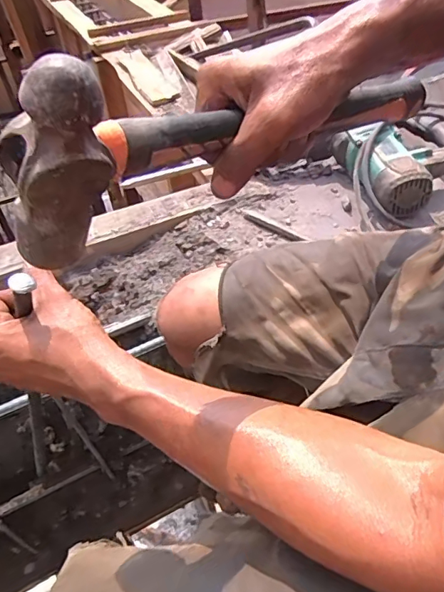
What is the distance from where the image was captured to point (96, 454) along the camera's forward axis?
0.675m

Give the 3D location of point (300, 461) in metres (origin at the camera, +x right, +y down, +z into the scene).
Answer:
(0.046, 0.092, 0.270)

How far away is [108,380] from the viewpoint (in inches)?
13.50

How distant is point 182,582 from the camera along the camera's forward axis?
1.011 ft

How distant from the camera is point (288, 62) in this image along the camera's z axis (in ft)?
0.898

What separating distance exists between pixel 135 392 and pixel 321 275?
0.206m

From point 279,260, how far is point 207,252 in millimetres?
218

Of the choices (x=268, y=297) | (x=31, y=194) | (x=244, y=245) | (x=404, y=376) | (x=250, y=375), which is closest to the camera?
(x=31, y=194)

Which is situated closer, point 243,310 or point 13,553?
point 243,310

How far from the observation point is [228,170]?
28.9 centimetres

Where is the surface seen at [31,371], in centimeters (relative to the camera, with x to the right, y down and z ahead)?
(-14.0, 5.4, 36.8)

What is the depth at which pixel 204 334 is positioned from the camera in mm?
489

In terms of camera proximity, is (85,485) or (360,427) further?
(85,485)

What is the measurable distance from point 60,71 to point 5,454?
60.9 cm

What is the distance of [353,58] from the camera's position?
280 mm

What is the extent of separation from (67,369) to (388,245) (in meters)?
0.306

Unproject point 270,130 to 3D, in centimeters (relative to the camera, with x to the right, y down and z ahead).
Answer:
(3.0, -10.1, 27.3)

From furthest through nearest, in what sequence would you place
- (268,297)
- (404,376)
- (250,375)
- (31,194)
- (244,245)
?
(244,245)
(250,375)
(268,297)
(404,376)
(31,194)

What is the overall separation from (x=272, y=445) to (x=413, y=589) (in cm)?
9.6

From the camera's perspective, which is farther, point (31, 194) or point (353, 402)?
point (353, 402)

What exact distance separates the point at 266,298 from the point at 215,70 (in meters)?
0.232

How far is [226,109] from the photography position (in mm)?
286

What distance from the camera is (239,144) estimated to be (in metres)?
0.279
